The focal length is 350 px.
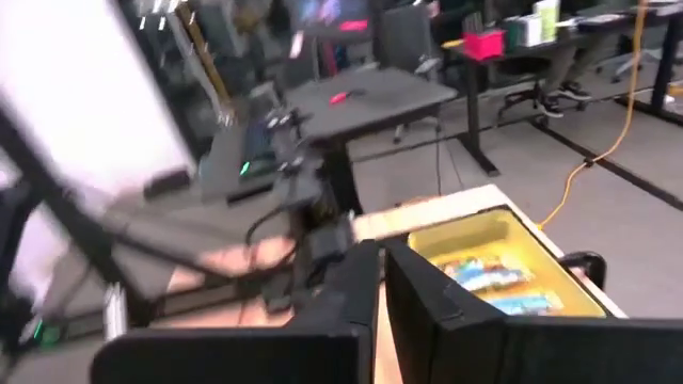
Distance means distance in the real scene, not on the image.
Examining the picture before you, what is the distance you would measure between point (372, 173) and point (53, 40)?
2.654 meters

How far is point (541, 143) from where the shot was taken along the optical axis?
255.7 centimetres

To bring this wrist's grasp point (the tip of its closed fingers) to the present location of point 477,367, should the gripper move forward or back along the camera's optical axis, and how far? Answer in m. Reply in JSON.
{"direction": "back", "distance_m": 0.065}

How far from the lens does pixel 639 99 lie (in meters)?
2.792

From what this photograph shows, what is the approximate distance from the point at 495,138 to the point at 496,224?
7.870 feet

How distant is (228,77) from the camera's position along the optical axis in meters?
3.176

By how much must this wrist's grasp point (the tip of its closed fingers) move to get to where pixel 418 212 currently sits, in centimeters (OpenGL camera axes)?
(15.4, -2.4, -66.1)

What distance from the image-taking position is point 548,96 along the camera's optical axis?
2803mm

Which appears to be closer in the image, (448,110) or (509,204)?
(509,204)

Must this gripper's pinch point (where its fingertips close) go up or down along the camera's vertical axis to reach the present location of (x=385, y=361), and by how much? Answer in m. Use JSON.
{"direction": "down", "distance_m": 0.228}

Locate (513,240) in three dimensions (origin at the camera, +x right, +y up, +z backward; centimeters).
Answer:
(29.9, -8.3, -60.8)

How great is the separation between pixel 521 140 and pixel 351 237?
2.639 meters

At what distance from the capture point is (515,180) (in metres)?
2.219

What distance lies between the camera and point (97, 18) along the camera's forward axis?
9.192 feet

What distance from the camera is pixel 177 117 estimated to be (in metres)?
3.398

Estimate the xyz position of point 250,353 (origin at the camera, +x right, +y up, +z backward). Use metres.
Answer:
(-0.010, -0.016, -0.035)

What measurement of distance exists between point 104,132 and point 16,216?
2.761m

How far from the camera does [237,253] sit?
0.792 meters

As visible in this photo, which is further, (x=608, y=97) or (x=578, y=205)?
(x=608, y=97)

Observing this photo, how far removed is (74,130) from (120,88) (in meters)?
0.520

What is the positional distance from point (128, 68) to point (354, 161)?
7.108 ft

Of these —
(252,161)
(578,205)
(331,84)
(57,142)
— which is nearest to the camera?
(252,161)

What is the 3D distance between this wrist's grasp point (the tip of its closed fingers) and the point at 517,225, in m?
0.570

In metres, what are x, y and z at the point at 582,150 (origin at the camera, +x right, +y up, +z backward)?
(1.633, 0.295, -2.357)

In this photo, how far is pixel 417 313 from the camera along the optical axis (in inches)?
2.64

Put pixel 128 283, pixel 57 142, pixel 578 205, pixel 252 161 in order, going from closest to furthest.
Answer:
pixel 128 283, pixel 252 161, pixel 578 205, pixel 57 142

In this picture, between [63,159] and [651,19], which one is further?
[63,159]
